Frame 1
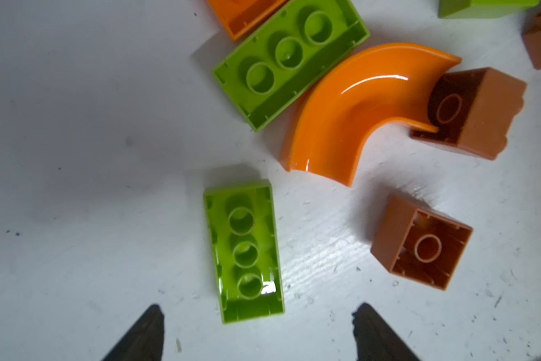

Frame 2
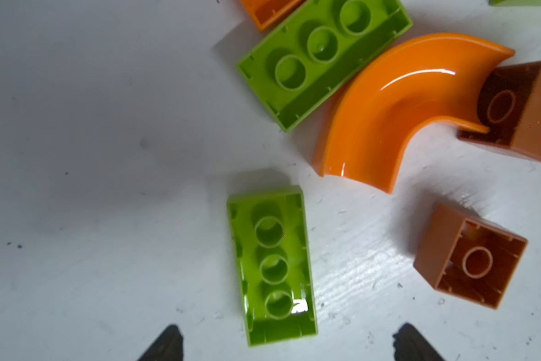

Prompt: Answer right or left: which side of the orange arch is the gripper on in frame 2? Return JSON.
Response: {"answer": "left"}

